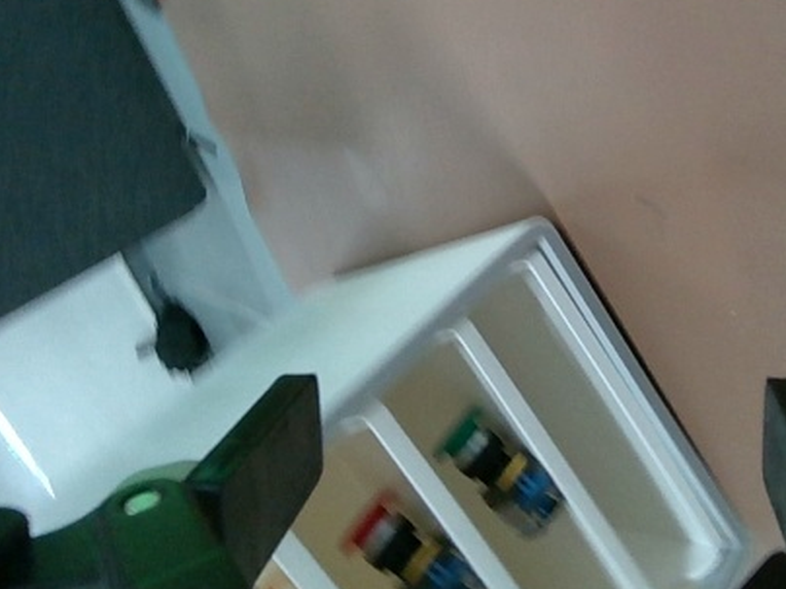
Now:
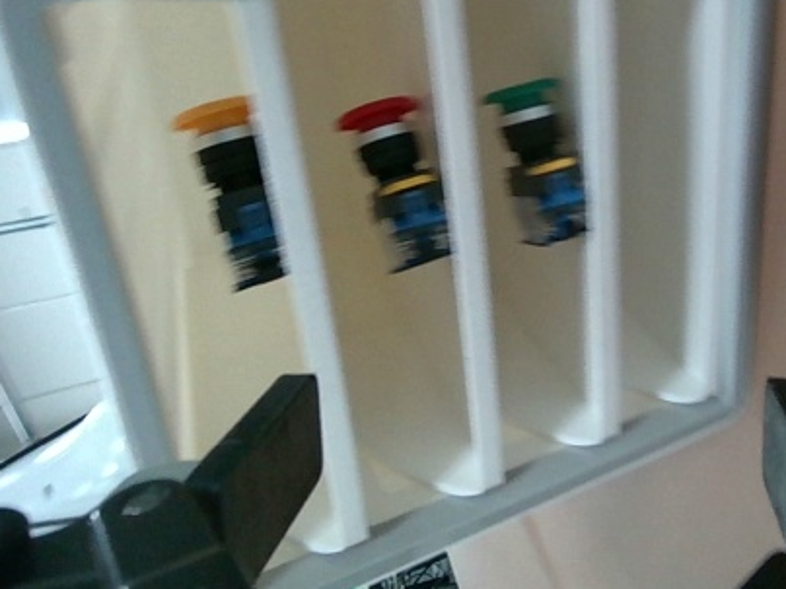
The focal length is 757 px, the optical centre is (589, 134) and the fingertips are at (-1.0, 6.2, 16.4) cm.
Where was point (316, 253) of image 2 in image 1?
out of view
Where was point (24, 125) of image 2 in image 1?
out of view
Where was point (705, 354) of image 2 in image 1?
[696, 521]
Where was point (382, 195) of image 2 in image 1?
[414, 585]
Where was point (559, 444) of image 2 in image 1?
out of view
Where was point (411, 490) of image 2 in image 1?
out of view
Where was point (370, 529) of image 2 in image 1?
out of view
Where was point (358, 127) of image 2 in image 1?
[362, 541]
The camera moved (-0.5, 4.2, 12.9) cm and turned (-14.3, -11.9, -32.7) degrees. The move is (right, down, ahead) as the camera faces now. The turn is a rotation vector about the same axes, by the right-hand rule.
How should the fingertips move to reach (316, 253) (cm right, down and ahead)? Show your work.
In image 1: out of view, so can't triangulate
Estimated depth ≈ 27.8 cm
Right of the camera = (x − centre x) × depth / focal length = (316 − 589) × 27.8 / 757 = -10.0 cm
Down from the camera = (y − centre y) × depth / focal length = (253 − 134) × 27.8 / 757 = 4.4 cm
From the fingertips = (right, down, depth) − fingertips = (-10.0, 4.4, 27.8) − (-1.0, 6.2, 16.4) = (-9.0, -1.8, 11.4) cm
Between the fingers? no
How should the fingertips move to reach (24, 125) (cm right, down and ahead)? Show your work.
In image 1: out of view, so can't triangulate
Estimated depth ≈ 22.5 cm
Right of the camera ≈ -17.0 cm
Down from the camera ≈ -0.3 cm
From the fingertips = (right, down, depth) − fingertips = (-17.0, -0.3, 22.5) − (-1.0, 6.2, 16.4) = (-16.0, -6.5, 6.1) cm
Between the fingers? no
